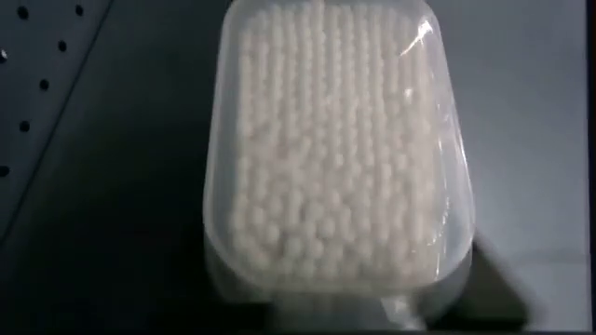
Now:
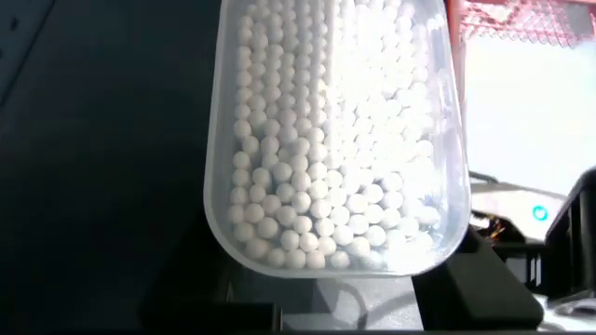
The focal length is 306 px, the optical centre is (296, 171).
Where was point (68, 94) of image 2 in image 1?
[115, 127]
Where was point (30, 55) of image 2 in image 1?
[75, 81]
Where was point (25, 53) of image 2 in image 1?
[71, 80]
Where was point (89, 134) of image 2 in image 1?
[138, 177]
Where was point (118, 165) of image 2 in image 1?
[170, 217]
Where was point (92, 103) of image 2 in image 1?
[141, 138]
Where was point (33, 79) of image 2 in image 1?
[78, 110]
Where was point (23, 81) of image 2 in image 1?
[68, 113]
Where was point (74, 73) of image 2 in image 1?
[121, 102]
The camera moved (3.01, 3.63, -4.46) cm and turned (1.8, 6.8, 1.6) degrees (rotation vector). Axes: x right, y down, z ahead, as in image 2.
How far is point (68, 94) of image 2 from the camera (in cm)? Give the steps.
Match in image 1: (115, 127)
Lens distortion: small
Corrected for the turn = (115, 127) rotated by (-1.8, -6.8, -1.6) degrees = (62, 140)
Disparity in y = 140 - 94 = 46 px
Pixels from centre = 140 - 171 = -31 px
Depth = (focal length * move down - pixels from centre * move ahead) / disparity = (306 * 3.63 - (-31) * (-4.46)) / 46 = (1110.78 - 138.26) / 46 = 972.52 / 46 = 21.1 cm
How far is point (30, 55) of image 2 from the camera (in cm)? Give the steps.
Match in image 1: (75, 81)
Lens distortion: small
Corrected for the turn = (75, 81) rotated by (-1.8, -6.8, -1.6) degrees = (14, 90)
Disparity in y = 90 - 55 = 35 px
Pixels from centre = 90 - 171 = -81 px
Depth = (focal length * move down - pixels from centre * move ahead) / disparity = (306 * 3.63 - (-81) * (-4.46)) / 35 = (1110.78 - 361.26) / 35 = 749.52 / 35 = 21.4 cm
